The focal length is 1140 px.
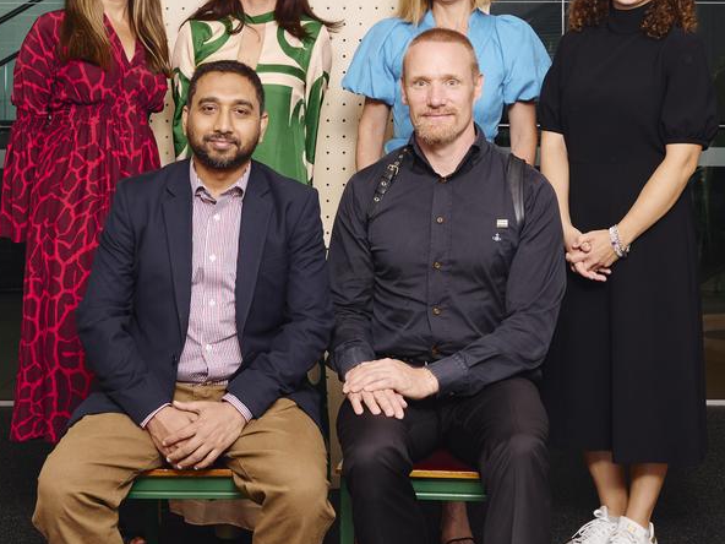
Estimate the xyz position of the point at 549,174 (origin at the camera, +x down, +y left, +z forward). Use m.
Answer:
(-0.28, -0.53, 3.24)

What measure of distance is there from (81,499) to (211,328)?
1.74 feet

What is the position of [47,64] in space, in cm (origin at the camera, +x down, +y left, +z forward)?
(-61, 93, 336)

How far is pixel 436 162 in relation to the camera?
9.21ft

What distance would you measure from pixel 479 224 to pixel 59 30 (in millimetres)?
1452

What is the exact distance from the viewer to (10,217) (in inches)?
136

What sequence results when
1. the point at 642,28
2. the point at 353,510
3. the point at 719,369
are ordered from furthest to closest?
the point at 719,369 > the point at 642,28 > the point at 353,510

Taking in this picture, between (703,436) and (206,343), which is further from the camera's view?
(703,436)

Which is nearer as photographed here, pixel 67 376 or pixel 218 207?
pixel 218 207

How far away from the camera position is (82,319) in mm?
2667

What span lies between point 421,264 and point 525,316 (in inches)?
10.9

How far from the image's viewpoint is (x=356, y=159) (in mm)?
3497

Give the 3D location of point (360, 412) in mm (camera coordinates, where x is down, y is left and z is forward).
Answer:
(322, 4, 2633)

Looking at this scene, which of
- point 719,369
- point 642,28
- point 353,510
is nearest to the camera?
point 353,510

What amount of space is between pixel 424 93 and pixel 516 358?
659 millimetres

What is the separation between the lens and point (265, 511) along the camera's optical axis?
2.47 meters

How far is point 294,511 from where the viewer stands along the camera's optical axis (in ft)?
8.05

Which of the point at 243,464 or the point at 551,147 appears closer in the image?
the point at 243,464

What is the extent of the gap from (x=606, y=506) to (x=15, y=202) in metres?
1.99

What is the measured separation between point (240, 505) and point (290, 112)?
1.20 metres

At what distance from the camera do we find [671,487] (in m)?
4.16

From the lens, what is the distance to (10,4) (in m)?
5.68

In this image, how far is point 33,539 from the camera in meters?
3.58
